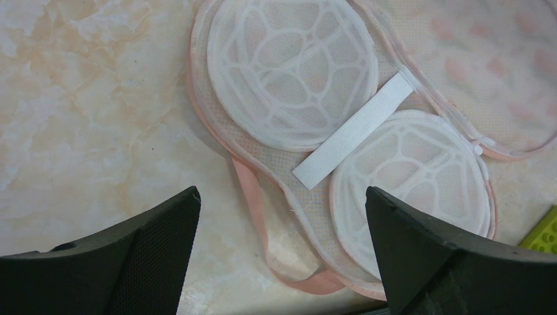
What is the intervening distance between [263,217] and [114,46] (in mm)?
193

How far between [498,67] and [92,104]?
15.51 inches

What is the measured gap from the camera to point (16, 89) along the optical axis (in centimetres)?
22.3

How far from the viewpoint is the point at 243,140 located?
9.02 inches

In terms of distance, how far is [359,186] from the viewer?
0.26 meters

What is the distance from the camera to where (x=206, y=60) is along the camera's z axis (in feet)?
0.72

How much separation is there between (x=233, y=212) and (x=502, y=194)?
275 mm

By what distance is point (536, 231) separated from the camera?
28.9 centimetres

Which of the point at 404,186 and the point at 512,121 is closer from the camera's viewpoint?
the point at 404,186

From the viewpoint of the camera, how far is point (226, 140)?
0.734 ft

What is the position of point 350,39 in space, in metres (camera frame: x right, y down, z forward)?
(0.060, -0.106, 0.252)

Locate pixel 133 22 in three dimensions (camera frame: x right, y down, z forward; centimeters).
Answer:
(-12.8, -11.5, 24.0)

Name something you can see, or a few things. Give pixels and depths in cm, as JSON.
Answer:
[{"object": "laundry bag", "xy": [295, 86], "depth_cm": 25.5}]

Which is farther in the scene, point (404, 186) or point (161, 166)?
point (404, 186)

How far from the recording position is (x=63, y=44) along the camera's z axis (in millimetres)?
230

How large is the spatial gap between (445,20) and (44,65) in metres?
0.37

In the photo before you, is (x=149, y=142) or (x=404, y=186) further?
(x=404, y=186)

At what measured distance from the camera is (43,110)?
22.5cm
